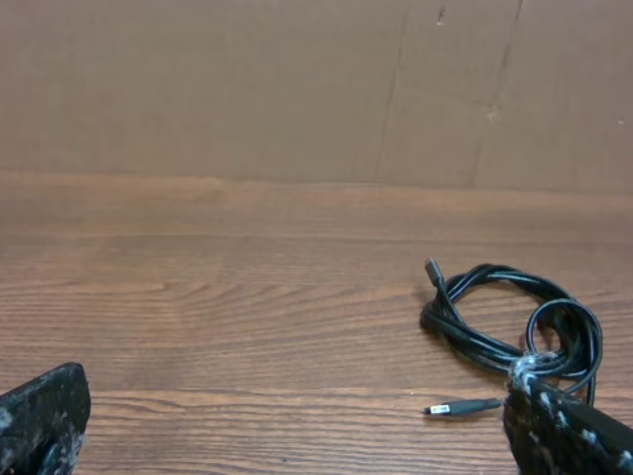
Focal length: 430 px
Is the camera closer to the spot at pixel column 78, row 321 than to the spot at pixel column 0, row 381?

no

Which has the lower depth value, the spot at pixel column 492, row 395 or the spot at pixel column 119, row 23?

the spot at pixel column 492, row 395

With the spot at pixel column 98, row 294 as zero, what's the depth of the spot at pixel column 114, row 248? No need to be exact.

roughly 0.06 metres

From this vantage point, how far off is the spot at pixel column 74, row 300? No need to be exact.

roughly 0.36 metres

